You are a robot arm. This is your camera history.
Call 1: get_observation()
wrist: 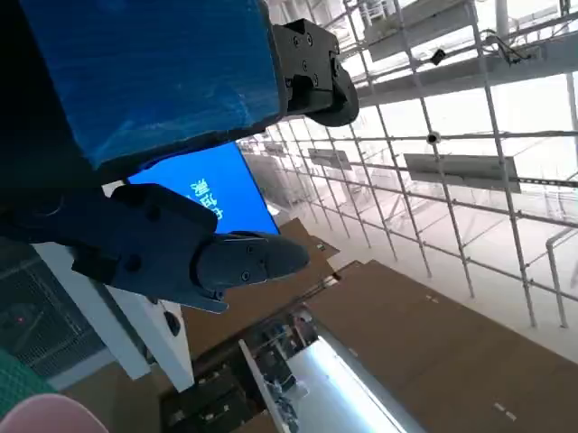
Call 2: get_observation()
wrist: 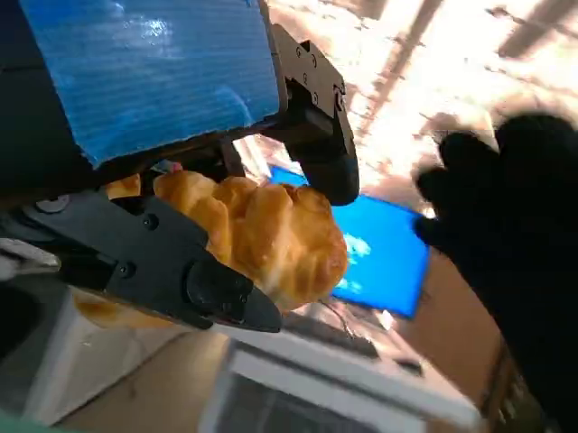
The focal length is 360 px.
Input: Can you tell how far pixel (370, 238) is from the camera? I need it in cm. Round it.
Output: Approximately 111 cm.
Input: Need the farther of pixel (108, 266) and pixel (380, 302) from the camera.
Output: Pixel (380, 302).
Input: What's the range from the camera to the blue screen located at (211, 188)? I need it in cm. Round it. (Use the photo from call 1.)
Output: Approximately 109 cm.
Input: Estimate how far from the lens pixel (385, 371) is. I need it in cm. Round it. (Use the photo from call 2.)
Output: Approximately 89 cm.
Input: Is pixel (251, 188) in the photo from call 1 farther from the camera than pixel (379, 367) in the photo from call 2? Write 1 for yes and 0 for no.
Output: 1
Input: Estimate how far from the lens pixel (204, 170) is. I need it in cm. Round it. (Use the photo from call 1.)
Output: Approximately 107 cm.
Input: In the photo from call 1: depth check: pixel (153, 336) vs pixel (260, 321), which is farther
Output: Pixel (260, 321).
